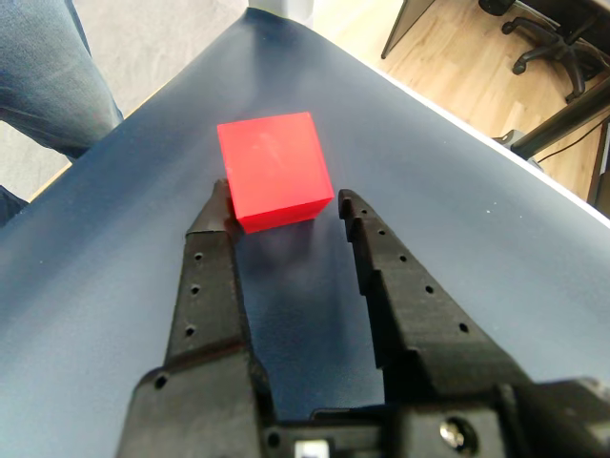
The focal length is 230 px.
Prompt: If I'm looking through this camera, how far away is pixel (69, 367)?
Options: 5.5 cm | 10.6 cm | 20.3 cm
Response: 10.6 cm

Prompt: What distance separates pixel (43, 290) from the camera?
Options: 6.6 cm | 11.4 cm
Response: 11.4 cm

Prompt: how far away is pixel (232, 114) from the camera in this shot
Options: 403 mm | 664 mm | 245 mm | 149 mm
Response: 149 mm

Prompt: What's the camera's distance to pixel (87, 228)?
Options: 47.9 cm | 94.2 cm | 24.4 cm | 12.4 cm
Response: 12.4 cm

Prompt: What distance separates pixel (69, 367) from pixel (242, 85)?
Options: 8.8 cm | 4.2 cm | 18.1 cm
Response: 18.1 cm

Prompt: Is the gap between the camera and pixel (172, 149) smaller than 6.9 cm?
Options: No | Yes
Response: No

